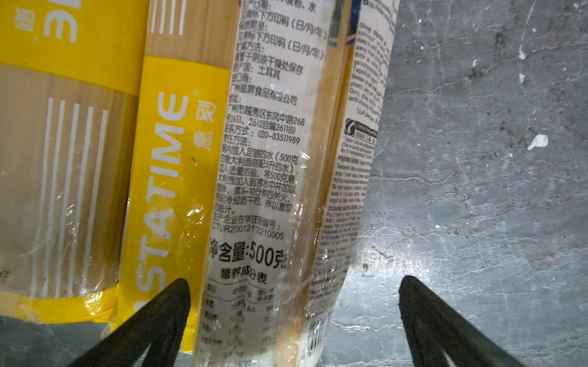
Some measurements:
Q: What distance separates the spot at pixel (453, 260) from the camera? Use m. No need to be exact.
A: 0.14 meters.
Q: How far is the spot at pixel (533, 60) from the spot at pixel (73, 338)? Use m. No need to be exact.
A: 0.34 meters.
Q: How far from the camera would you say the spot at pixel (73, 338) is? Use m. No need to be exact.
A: 0.15 meters.
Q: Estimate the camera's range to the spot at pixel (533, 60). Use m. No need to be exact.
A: 0.13 meters.
